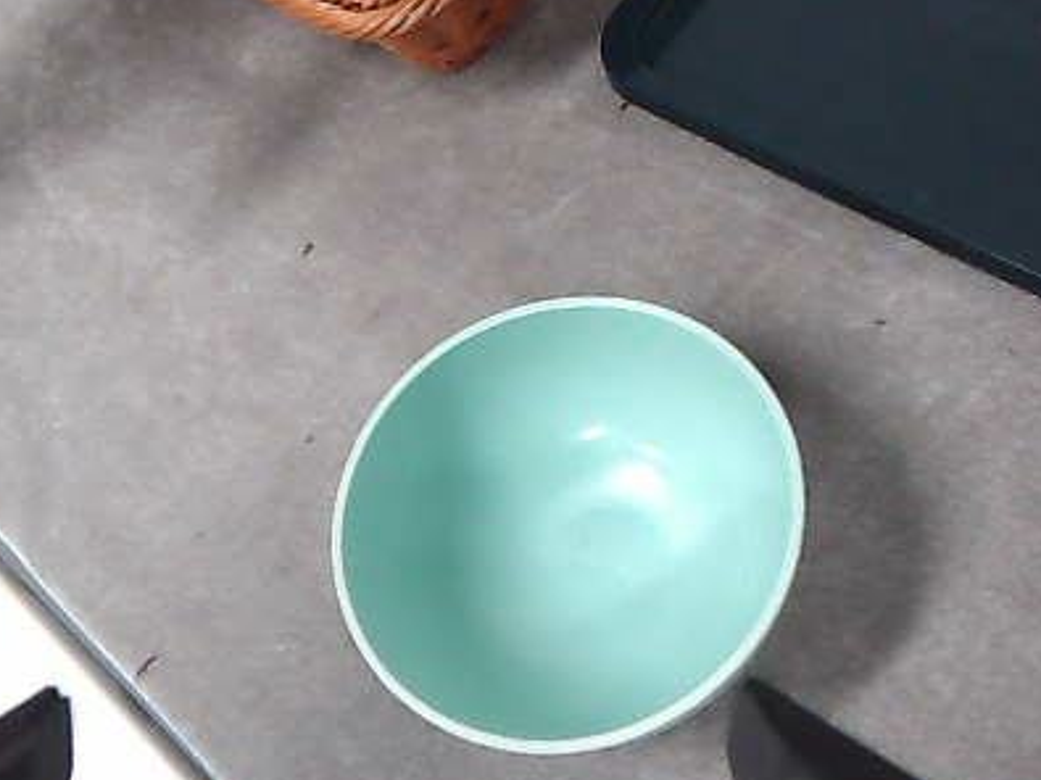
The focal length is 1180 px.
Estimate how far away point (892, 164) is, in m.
0.355
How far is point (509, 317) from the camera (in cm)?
32.3
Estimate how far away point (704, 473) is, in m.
0.328
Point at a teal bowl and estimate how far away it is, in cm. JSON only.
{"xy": [570, 520], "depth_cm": 34.7}
